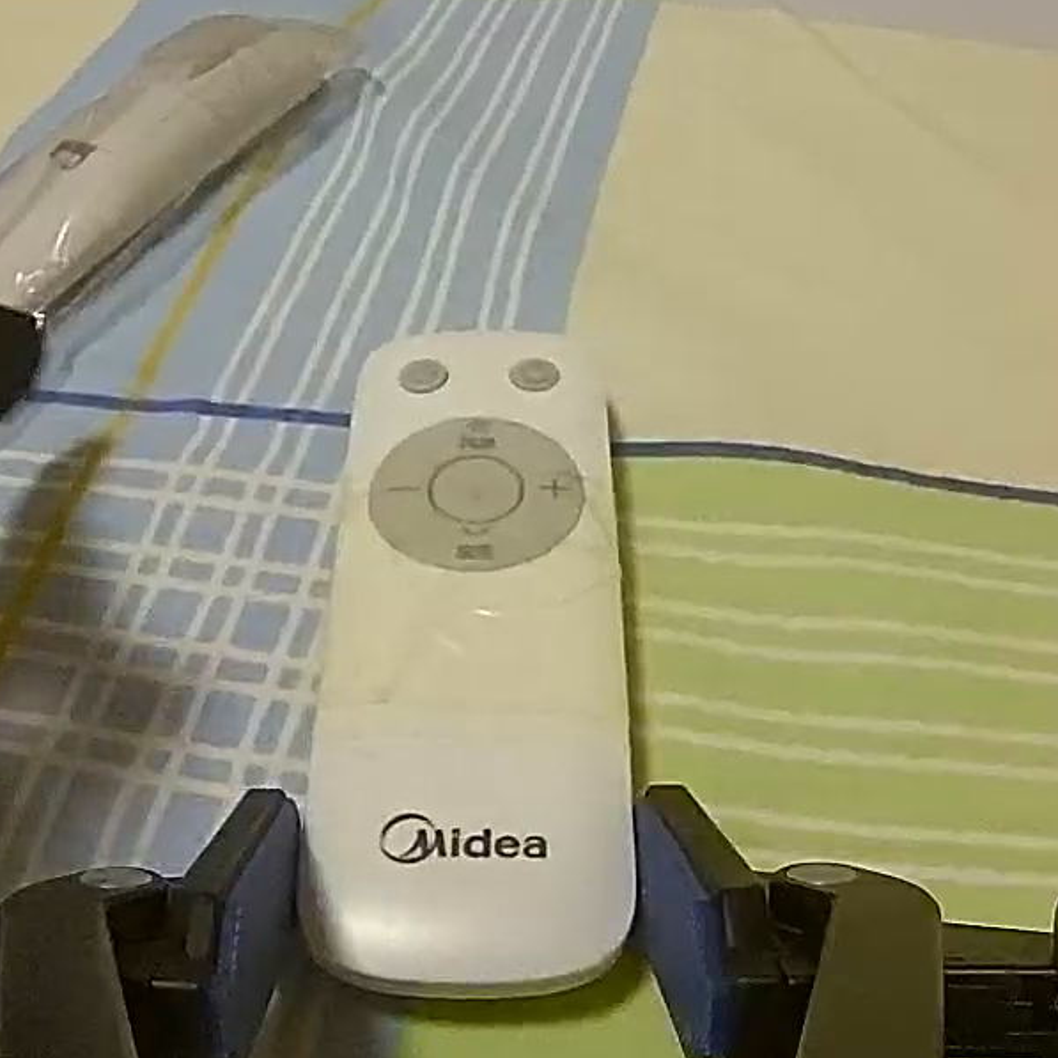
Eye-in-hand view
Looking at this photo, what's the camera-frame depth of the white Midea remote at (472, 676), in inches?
6.0 inches.
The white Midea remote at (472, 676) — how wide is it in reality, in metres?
0.036 metres.
